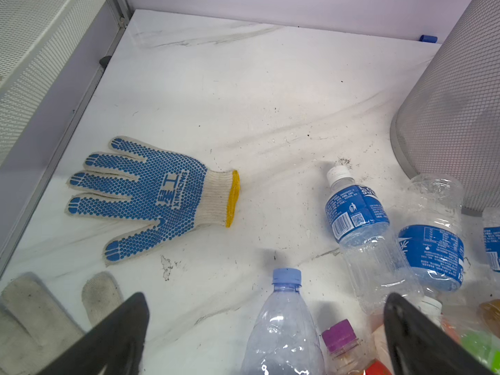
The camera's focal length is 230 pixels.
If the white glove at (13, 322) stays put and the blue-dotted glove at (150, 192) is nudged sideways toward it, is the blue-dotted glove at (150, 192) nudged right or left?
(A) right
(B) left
(B) left
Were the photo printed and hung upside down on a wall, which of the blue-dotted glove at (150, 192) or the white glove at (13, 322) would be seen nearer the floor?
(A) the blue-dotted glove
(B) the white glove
(A) the blue-dotted glove
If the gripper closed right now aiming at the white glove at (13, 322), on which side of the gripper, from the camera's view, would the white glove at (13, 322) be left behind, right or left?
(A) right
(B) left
(B) left
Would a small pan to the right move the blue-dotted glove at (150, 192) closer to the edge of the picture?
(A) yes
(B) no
(A) yes
